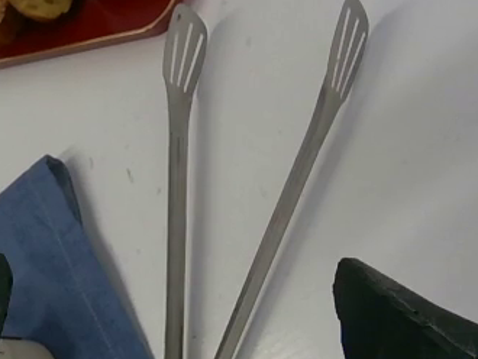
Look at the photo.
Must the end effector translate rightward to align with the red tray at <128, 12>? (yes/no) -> no
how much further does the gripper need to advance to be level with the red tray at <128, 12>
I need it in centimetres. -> about 30.2 centimetres
